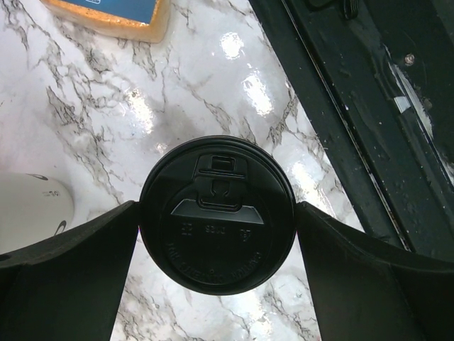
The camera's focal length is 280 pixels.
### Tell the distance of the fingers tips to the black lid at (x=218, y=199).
approximately 8 millimeters

